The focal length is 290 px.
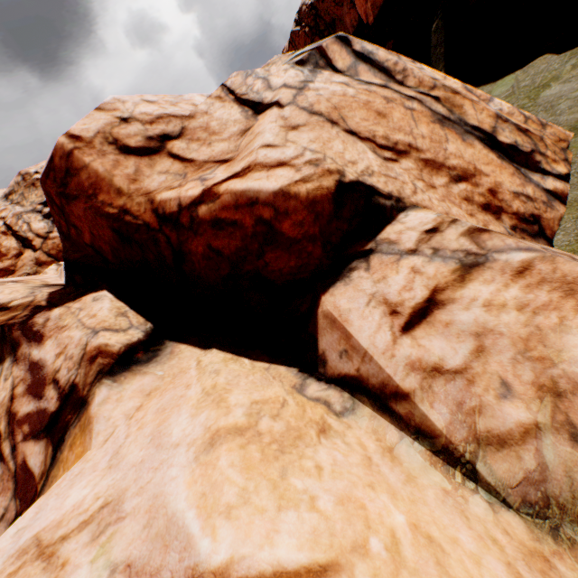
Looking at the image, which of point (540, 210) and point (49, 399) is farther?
point (540, 210)

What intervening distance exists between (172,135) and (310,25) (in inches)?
2127

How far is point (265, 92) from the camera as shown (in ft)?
22.7

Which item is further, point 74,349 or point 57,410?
point 74,349

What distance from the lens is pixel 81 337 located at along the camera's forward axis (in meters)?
4.63

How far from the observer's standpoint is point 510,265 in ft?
12.0

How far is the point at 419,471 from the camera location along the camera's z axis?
2920 millimetres

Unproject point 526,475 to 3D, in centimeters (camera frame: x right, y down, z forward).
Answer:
(216, 170, 264)

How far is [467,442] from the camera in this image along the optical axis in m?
2.95

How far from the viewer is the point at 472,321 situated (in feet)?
11.4

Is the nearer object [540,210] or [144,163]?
[144,163]

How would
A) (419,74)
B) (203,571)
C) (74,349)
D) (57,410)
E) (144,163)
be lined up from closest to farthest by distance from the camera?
1. (203,571)
2. (57,410)
3. (74,349)
4. (144,163)
5. (419,74)

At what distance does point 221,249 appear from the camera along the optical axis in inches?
202

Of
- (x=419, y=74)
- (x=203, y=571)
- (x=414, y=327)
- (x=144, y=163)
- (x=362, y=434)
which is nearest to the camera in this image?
(x=203, y=571)

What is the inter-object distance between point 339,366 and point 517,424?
2.12 m

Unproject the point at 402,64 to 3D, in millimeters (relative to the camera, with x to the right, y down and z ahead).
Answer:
(3115, -6167, 7941)

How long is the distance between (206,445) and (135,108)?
7.09 metres

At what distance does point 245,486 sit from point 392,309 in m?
2.76

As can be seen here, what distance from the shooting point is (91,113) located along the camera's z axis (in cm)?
613

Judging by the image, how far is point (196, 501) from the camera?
244cm

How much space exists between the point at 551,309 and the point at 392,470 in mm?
2480

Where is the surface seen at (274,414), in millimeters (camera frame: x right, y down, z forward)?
(-183, 1539, 3555)

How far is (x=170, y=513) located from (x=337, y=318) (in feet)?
9.68
